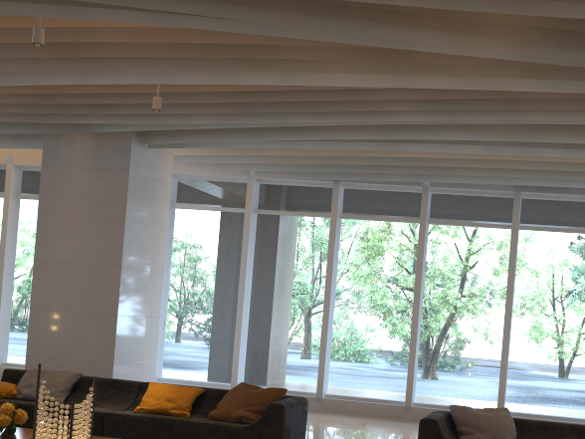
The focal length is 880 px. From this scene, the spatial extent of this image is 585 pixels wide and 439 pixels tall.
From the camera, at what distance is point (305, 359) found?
13654 mm

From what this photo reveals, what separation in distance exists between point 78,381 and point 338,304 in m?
4.77

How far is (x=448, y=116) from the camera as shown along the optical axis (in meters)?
8.77

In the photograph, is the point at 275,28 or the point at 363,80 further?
the point at 363,80

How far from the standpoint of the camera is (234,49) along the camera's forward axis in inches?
316

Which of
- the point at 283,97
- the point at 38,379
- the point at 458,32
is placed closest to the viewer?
the point at 38,379

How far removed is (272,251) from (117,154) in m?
3.10

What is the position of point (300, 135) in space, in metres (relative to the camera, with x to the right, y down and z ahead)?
(0.11, -0.97, 10.58)

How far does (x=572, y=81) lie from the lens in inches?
287

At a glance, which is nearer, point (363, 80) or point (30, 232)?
point (363, 80)

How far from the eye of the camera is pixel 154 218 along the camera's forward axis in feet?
41.4

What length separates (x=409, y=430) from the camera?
38.2 feet

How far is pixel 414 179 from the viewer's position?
1283 cm

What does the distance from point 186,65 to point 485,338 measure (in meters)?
6.71

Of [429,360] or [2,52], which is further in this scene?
[429,360]

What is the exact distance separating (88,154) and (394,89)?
16.0ft

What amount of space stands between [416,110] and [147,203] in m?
4.79

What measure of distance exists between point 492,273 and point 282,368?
3.60 meters

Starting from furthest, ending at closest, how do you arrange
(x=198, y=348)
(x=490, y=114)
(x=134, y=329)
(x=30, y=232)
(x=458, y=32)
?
(x=30, y=232) > (x=198, y=348) > (x=134, y=329) > (x=490, y=114) > (x=458, y=32)

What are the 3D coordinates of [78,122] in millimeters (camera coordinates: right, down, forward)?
(-2499, -1111, 10993)

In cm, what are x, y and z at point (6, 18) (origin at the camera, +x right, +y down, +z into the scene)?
(-253, -177, 854)

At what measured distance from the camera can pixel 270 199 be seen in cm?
1413

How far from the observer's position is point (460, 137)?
9624 millimetres
